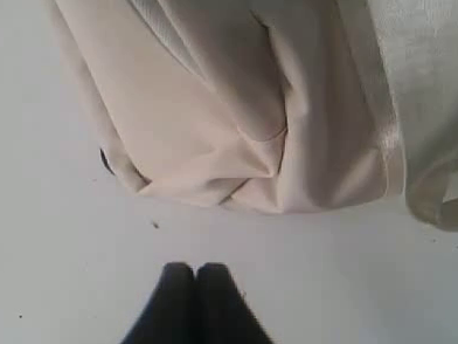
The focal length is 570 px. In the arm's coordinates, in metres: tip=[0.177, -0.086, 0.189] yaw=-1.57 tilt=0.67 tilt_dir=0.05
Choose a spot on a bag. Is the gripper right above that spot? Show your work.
Bag: at (277, 54)
Going straight down, the gripper lands at: (205, 326)
Error right in the picture ≈ 0.028 m
Error up in the picture ≈ 0.094 m
Picture right, in the arm's axes = (cos(yaw), sin(yaw)) = (cos(-1.57), sin(-1.57)) = (0.001, -1.000)
Picture up, in the arm's axes = (-sin(yaw), cos(yaw)) = (1.000, 0.001)
Move = error right * picture right + error up * picture up = 0.028 * (0.001, -1.000) + 0.094 * (1.000, 0.001) = (0.094, -0.028) m
Target = tip + move = (0.177, -0.086) + (0.094, -0.028) = (0.271, -0.114) m
Distance to move = sqrt(0.094^2 + (-0.028)^2) = 0.098 m
Lined up (within 0.02 m)? 0.098 >= 0.02, so no
